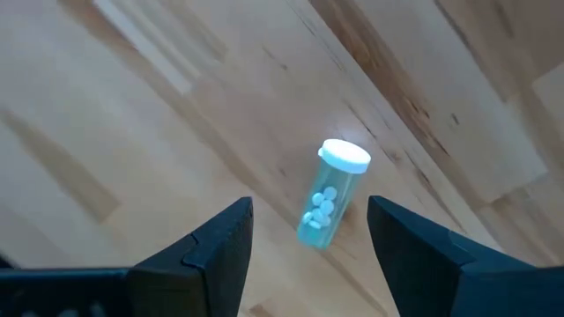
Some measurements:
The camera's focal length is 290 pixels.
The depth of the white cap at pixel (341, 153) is 15.2 centimetres.
